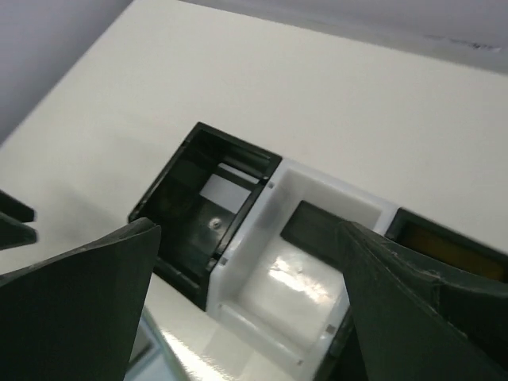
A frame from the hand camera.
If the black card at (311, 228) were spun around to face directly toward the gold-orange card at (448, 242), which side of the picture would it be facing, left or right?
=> right
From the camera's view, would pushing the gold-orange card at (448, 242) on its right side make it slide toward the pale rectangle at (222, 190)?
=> yes
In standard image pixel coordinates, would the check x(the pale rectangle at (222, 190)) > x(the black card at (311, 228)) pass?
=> no
